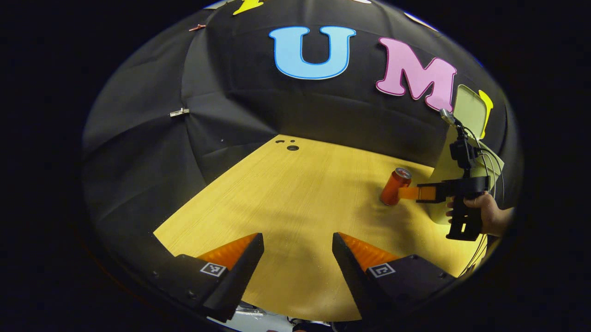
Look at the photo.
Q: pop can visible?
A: Yes.
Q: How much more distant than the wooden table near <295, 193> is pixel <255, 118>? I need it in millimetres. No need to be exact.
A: About 285 mm.
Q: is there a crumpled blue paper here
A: No.
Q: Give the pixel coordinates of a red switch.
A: I don't see a red switch.
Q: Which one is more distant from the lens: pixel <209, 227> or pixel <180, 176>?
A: Pixel <180, 176> lies farther out.
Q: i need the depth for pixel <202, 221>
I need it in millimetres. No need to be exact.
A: About 289 mm from the camera.
